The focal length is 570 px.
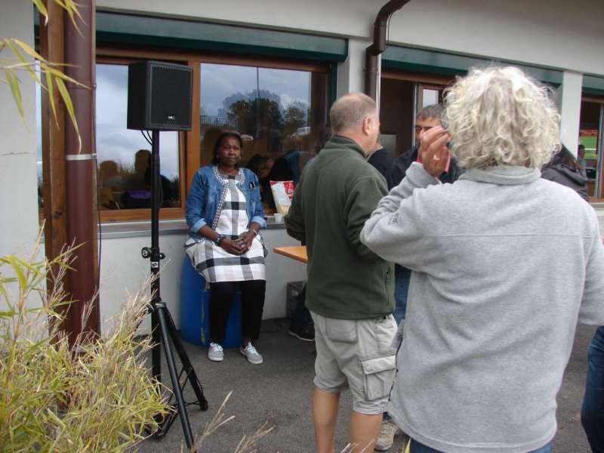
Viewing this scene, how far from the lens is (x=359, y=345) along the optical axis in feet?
7.67

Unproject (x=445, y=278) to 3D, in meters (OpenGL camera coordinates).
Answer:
(0.35, -0.13, -1.39)

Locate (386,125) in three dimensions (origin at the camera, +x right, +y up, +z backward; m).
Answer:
(0.93, 1.12, -6.33)

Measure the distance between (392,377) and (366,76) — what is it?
354 centimetres

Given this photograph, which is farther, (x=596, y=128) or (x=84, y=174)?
(x=596, y=128)

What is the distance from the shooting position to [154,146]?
302cm

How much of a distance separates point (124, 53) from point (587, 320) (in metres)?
4.04

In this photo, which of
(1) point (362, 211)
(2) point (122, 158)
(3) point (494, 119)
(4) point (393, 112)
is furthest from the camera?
(4) point (393, 112)

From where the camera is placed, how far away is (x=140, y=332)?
449cm

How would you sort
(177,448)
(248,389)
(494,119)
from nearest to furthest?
(494,119) < (177,448) < (248,389)

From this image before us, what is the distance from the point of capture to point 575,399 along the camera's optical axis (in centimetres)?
367

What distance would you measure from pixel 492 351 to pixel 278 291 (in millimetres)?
3868

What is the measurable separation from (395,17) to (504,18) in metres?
1.57

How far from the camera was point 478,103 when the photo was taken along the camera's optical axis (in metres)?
1.33

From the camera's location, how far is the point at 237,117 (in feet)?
17.2

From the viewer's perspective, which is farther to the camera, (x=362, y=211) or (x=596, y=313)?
(x=362, y=211)

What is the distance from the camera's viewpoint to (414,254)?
1429 millimetres

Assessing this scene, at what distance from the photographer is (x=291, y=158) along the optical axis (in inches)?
218

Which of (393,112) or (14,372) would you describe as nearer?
(14,372)

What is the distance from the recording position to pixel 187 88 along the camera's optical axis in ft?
10.5

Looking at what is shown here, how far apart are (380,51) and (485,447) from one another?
4348 mm

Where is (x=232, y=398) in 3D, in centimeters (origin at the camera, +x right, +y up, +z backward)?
(-44, -108, -360)

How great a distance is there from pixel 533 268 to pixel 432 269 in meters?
0.23
